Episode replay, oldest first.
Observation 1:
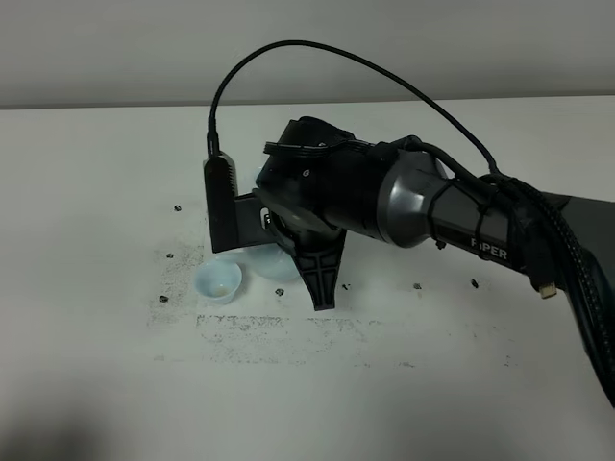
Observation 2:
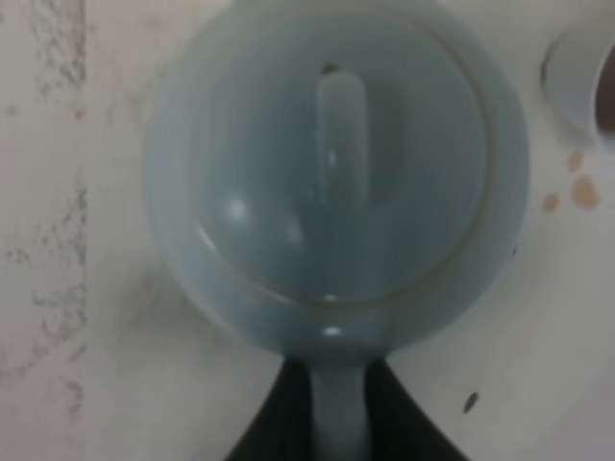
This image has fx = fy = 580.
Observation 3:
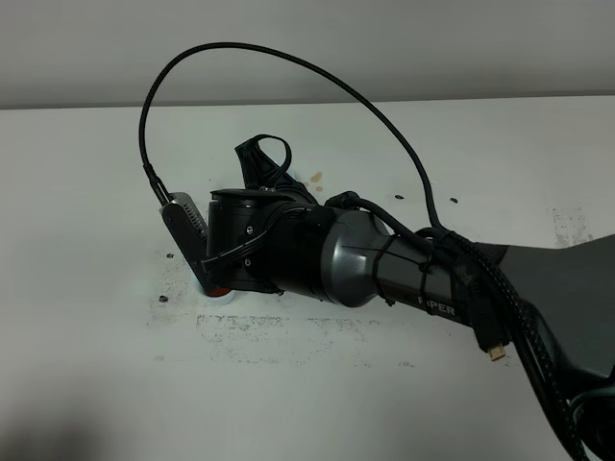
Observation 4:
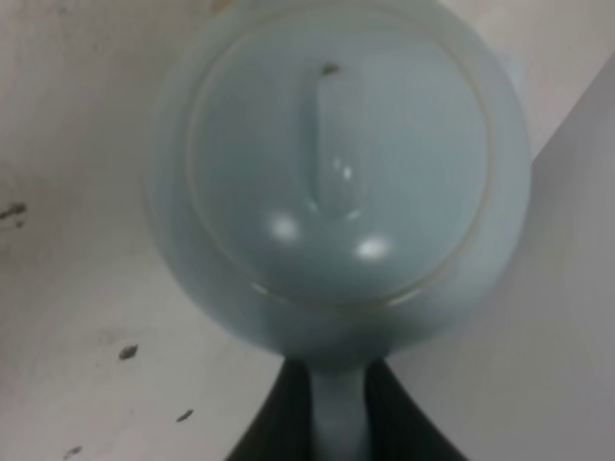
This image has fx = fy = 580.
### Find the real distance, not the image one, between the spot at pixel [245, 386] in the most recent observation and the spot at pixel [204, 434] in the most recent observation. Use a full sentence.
The segment joining the spot at pixel [245, 386] in the most recent observation and the spot at pixel [204, 434] in the most recent observation has a length of 4.7 centimetres.

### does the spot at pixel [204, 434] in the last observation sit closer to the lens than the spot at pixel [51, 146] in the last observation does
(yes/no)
No.

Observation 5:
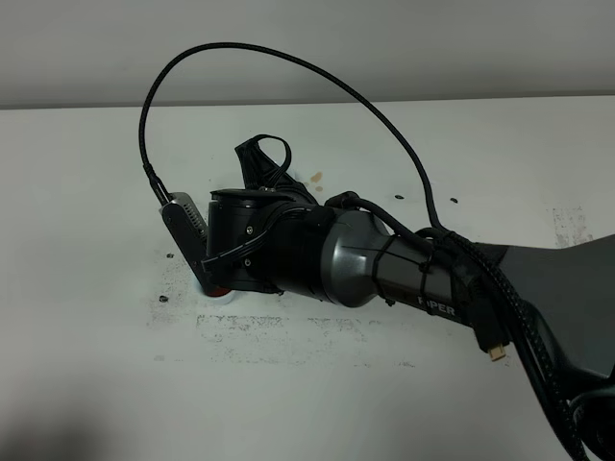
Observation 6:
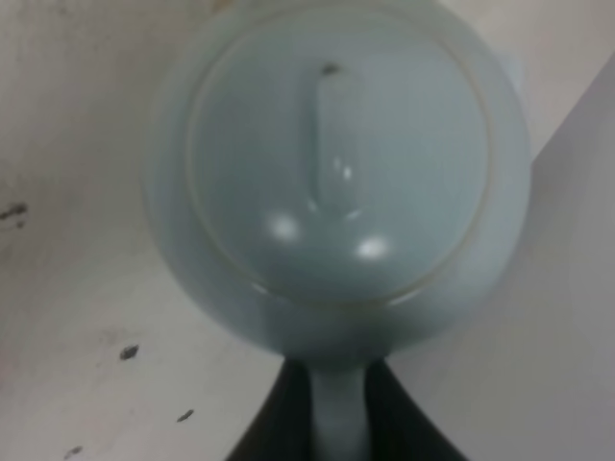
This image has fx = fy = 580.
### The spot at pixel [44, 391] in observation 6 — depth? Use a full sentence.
The spot at pixel [44, 391] in observation 6 has a depth from the camera of 26.9 centimetres.

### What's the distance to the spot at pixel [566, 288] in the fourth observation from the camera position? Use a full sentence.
From the lens, the spot at pixel [566, 288] in the fourth observation is about 45.2 centimetres away.

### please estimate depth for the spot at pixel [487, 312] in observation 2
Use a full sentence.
Relative to the camera, the spot at pixel [487, 312] in observation 2 sits at a depth of 28.8 centimetres.

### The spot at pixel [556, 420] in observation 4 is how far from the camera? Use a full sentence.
Relative to the camera, the spot at pixel [556, 420] in observation 4 sits at a depth of 46.0 centimetres.

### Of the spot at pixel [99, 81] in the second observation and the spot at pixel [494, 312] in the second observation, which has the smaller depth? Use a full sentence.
Weighing the spot at pixel [99, 81] in the second observation against the spot at pixel [494, 312] in the second observation for camera distance, the nearer is the spot at pixel [99, 81] in the second observation.

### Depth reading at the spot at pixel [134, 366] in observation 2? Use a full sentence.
Relative to the camera, the spot at pixel [134, 366] in observation 2 sits at a depth of 22.0 centimetres.

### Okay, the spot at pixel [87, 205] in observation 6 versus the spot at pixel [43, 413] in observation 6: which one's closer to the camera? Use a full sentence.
Looking at the spot at pixel [87, 205] in observation 6 and the spot at pixel [43, 413] in observation 6, the camera sits closer to the spot at pixel [87, 205] in observation 6.

